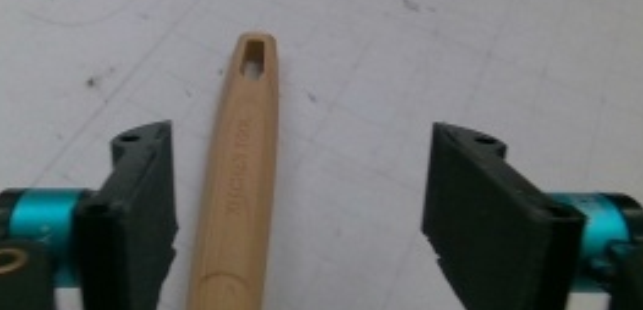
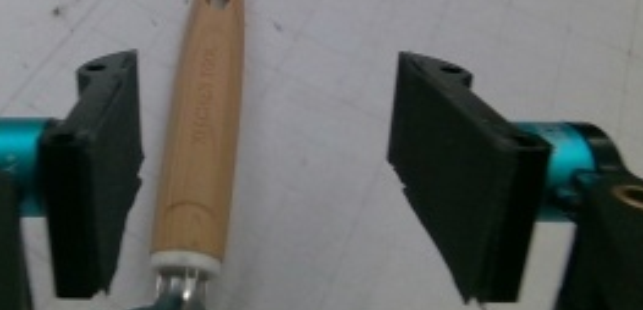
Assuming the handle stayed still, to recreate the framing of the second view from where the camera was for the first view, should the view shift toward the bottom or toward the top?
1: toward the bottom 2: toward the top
1: toward the bottom
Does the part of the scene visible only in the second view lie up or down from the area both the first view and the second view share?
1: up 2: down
2: down
